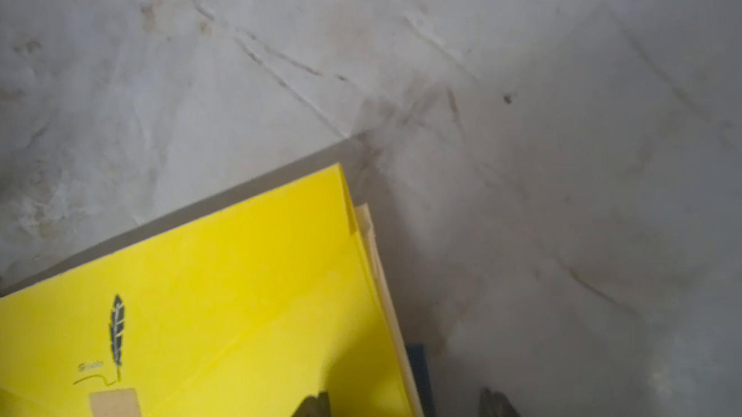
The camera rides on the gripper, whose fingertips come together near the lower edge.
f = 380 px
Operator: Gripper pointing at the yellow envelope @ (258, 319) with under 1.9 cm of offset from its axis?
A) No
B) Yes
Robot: A
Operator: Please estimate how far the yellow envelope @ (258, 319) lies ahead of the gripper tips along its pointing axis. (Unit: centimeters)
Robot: 1.5 cm
